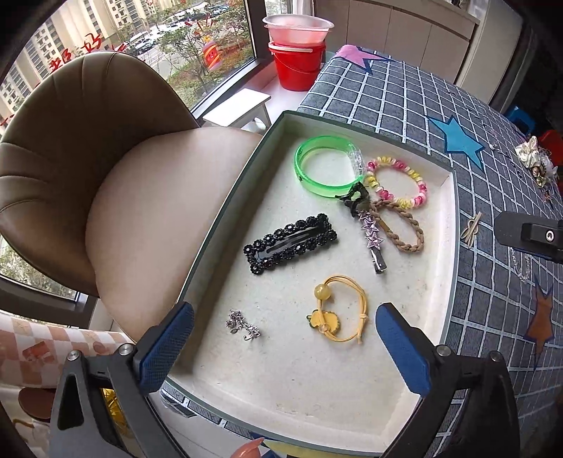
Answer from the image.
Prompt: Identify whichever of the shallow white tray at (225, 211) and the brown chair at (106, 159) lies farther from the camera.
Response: brown chair

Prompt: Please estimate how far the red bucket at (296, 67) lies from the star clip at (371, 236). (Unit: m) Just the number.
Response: 1.237

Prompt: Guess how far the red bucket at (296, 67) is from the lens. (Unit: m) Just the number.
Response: 0.941

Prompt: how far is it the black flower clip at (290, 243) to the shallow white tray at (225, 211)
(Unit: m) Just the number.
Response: 0.062

